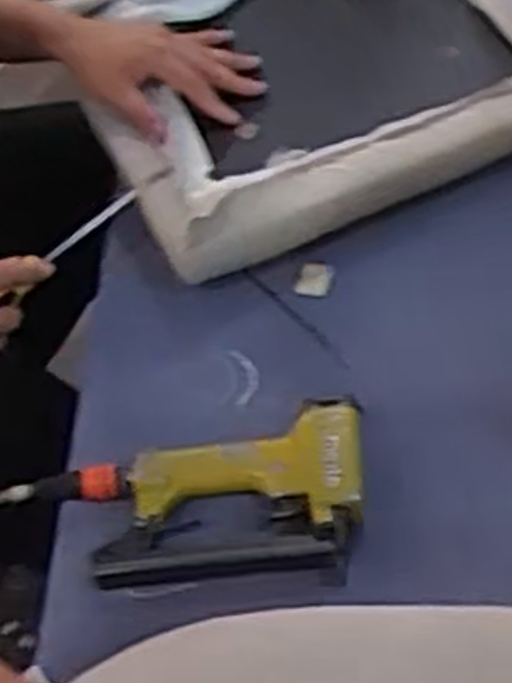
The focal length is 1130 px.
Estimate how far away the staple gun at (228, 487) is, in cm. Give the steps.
Endpoints: (121, 493), (363, 485)
Actual span ≈ 18.2 cm
Span in the image = √((363 - 121)² + (493 - 485)²) = 242 px
Distance from the camera = focal length · actual span / span in the image = 1130 · 18.2 / 242 = 85.0 cm
